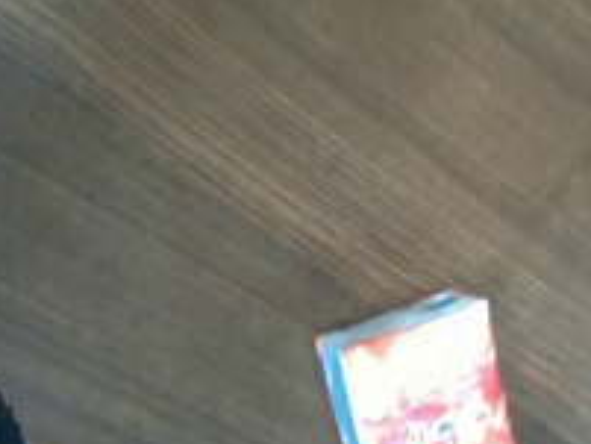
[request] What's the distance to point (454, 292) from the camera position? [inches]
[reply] Somewhere near 13.1 in.
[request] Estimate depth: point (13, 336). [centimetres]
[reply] Maybe 30.0 cm.
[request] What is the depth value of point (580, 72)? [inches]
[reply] Close to 13.4 in.
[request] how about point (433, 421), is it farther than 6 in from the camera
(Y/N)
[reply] Y
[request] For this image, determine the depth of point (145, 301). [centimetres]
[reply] Roughly 30.8 cm.
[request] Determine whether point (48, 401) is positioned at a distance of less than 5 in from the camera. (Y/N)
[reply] N
